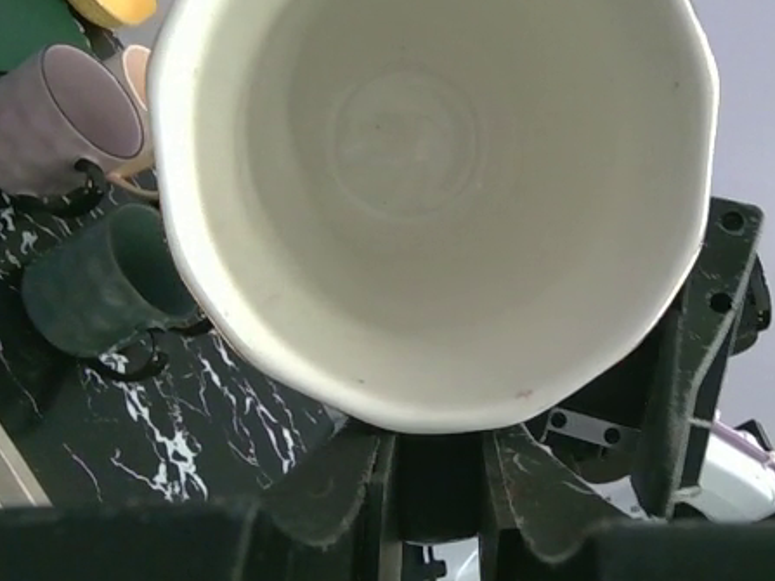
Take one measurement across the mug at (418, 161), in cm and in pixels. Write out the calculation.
Physical size: about 7.9 cm
Edges: (158, 161), (709, 161)
Size in the image = 709 - 158 = 551 px
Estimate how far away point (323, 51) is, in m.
0.116
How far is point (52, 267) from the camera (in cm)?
44.4
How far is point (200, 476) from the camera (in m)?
0.549
